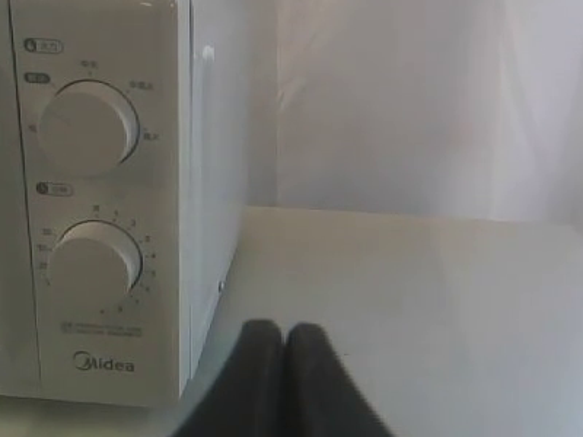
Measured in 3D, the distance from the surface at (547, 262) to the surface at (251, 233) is 24 cm.
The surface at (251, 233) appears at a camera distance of 62 cm.
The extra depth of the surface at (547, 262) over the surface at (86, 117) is 27 cm.
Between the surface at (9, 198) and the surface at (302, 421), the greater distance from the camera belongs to the surface at (9, 198).
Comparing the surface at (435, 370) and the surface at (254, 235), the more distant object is the surface at (254, 235).
